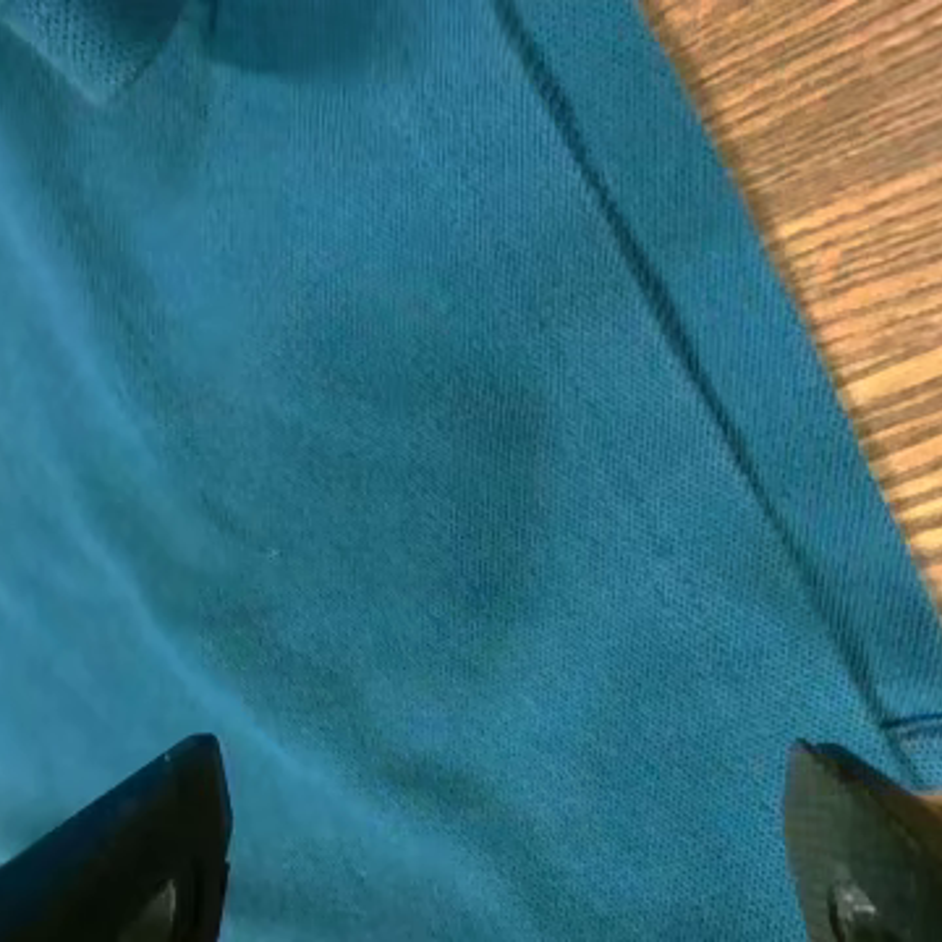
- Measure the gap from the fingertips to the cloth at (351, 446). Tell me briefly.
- The gap from the gripper tips to the cloth at (351, 446) is around 0.084 meters.
